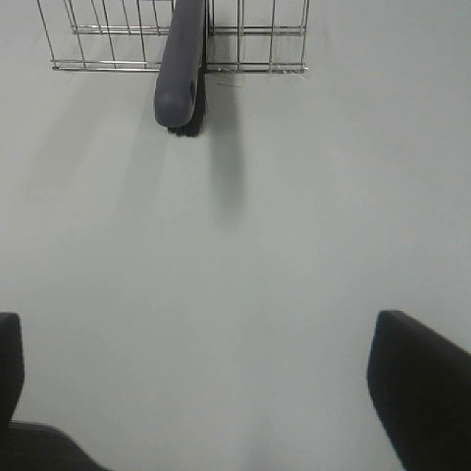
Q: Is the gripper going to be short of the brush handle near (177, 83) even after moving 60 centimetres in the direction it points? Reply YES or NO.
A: NO
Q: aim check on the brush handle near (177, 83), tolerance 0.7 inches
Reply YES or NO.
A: NO
